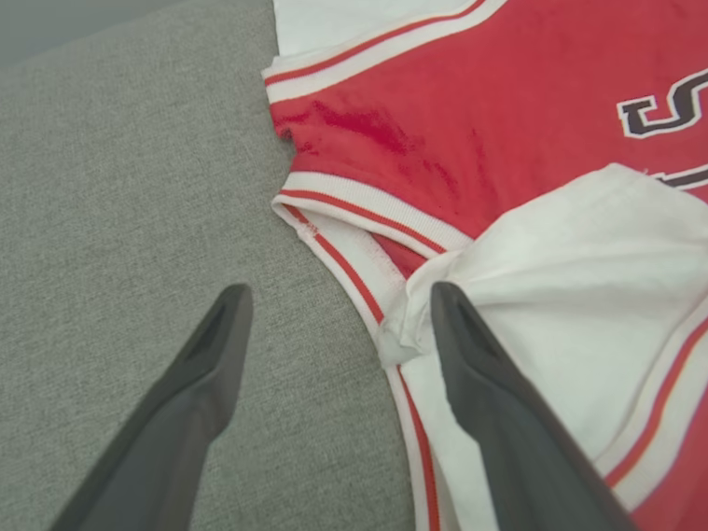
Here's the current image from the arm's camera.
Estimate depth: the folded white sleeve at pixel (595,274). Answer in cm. 16.4 centimeters
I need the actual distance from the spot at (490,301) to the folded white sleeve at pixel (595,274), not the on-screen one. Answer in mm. 38 millimeters
